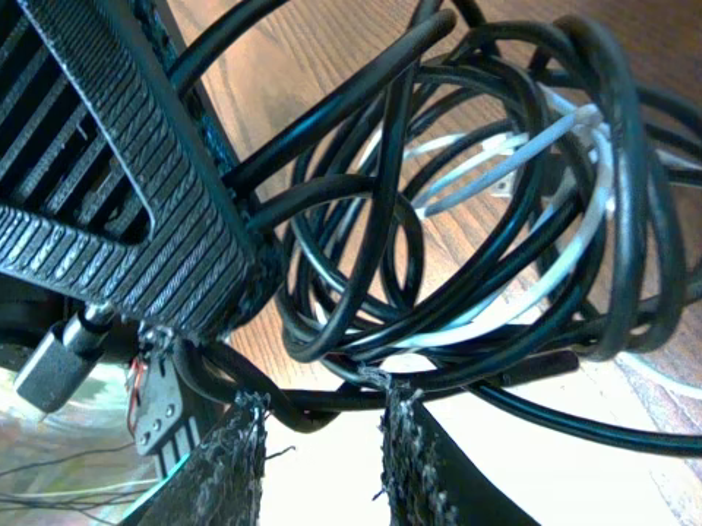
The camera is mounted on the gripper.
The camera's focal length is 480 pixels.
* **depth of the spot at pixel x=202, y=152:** 6.4 cm
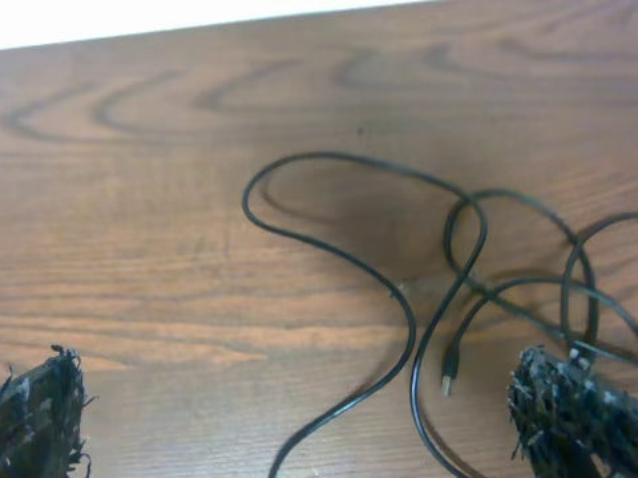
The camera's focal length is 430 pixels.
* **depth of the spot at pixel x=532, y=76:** 42.1 cm
